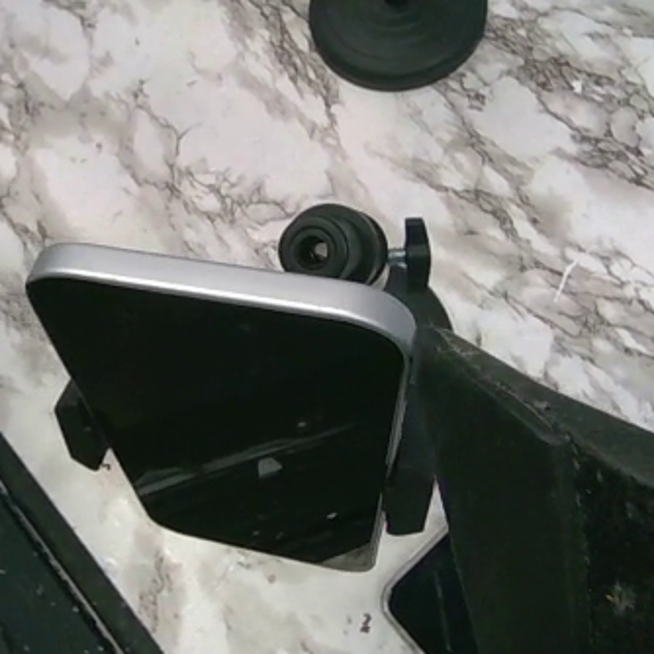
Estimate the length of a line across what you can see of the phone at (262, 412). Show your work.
Actual span ~ 6.9 cm
Opposite edges: (73, 383), (398, 433)
Span in pixels = sqrt((398 - 73)**2 + (433 - 383)**2) = 329 px
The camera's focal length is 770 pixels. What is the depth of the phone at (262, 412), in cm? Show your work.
Distance from the camera = focal length * actual span / span in pixels = 770 * 6.9 / 329 = 16.1 cm
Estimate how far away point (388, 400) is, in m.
0.14
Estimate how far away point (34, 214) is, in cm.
51.5
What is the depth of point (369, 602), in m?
0.40
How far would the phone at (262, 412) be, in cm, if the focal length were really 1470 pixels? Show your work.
Distance from the camera = focal length * actual span / span in pixels = 1470 * 6.9 / 329 = 30.8 cm
